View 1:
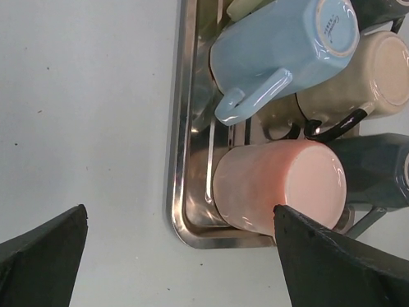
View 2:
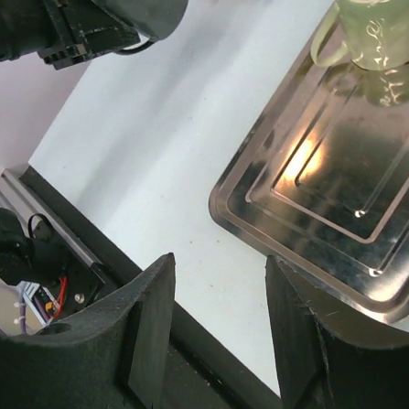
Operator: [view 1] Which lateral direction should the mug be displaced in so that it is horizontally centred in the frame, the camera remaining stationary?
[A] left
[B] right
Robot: A
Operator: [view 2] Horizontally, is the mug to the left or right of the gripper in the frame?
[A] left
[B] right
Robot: B
